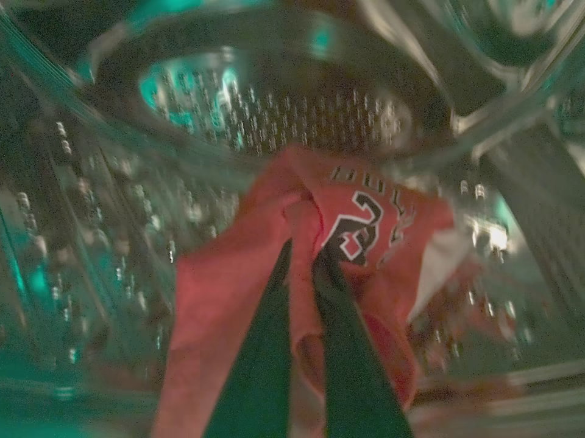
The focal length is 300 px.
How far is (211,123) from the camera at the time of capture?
12.25 inches

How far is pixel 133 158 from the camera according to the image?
299mm

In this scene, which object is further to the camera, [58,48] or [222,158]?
[222,158]

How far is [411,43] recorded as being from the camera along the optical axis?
23.4cm

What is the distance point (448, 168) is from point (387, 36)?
5.97 inches

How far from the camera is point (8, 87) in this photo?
0.222 metres

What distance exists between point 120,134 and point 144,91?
4.7 cm

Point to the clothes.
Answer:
[219, 298]

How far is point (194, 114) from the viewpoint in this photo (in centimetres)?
30.4

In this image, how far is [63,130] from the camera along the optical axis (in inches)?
10.42

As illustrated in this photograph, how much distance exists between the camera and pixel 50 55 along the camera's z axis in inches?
9.80

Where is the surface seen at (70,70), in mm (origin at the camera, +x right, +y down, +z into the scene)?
(-192, -129, 261)

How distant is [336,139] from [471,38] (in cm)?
15.0

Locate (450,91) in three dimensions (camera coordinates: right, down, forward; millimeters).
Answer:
(147, -119, 264)

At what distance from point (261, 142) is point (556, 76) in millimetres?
280

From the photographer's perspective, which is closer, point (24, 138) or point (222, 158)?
point (24, 138)

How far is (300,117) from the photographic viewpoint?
302mm
